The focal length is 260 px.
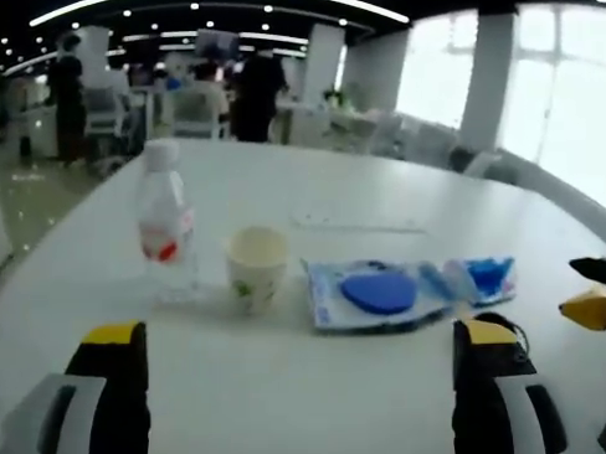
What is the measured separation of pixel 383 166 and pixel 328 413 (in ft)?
2.980

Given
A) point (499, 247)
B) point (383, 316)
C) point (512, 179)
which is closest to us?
point (383, 316)

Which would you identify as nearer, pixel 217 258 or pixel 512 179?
pixel 217 258

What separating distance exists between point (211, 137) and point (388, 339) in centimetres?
239.1

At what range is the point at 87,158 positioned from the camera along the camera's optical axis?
2159 millimetres

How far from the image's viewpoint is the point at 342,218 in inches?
20.50

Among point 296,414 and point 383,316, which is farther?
point 383,316

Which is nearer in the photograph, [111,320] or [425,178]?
[111,320]

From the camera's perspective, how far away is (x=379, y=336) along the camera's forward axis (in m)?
0.276

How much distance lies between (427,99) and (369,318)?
394.6 cm

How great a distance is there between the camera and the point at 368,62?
4815 millimetres

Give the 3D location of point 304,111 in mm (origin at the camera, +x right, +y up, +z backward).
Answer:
(25, 1361, -2892)

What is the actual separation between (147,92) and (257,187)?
3.162 m

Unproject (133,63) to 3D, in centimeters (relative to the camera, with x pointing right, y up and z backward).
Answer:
(-211.4, 199.9, -230.2)

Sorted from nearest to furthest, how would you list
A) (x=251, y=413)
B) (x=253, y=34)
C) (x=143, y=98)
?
(x=251, y=413) → (x=143, y=98) → (x=253, y=34)

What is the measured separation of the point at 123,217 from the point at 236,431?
0.395 metres

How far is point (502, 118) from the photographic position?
1.989 m

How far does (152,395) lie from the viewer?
16.8cm

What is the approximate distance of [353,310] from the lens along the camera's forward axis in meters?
0.302

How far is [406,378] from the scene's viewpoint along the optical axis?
0.225m

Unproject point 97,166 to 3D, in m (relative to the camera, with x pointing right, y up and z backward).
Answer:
(-2.313, 0.642, -2.248)

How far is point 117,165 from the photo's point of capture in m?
2.313

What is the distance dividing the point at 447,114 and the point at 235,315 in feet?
11.934
